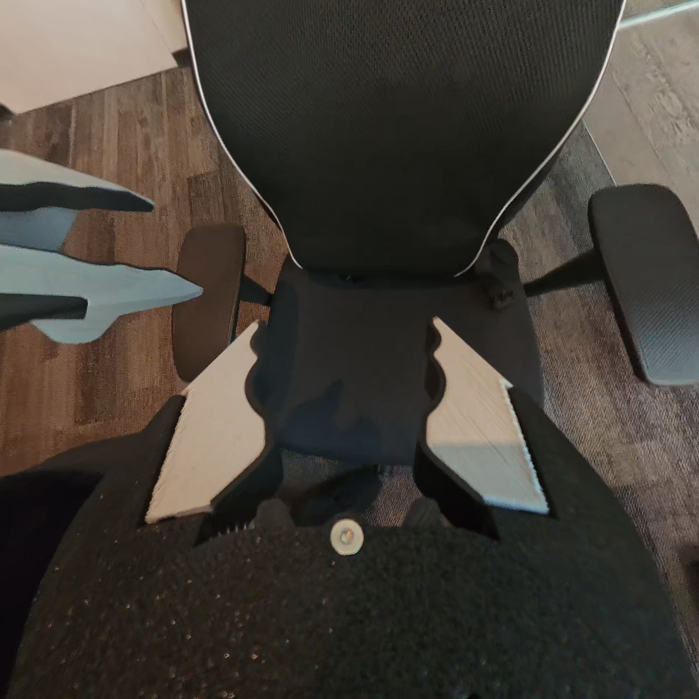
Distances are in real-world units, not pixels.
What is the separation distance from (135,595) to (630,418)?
1223 mm

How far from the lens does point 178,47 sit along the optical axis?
1.426m

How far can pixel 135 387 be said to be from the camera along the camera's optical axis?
1119 mm

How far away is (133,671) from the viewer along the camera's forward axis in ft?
0.124

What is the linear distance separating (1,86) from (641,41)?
2.890m

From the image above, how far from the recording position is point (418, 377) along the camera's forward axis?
21.44 inches

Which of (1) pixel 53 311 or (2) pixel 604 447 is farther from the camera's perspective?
(2) pixel 604 447

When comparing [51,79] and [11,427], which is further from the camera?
[51,79]

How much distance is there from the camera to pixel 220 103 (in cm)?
29.7

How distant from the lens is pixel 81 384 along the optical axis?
3.779 feet

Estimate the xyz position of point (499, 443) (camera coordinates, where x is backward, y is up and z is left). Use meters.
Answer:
(-0.074, -0.024, -0.038)

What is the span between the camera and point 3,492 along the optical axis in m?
0.222

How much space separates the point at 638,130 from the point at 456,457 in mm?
1671

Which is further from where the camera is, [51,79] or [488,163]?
[51,79]

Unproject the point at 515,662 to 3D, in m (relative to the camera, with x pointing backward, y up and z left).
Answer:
(-0.039, -0.042, -0.022)

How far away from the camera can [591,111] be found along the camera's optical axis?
112.3 centimetres

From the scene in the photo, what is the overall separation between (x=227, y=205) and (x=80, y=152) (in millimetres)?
894
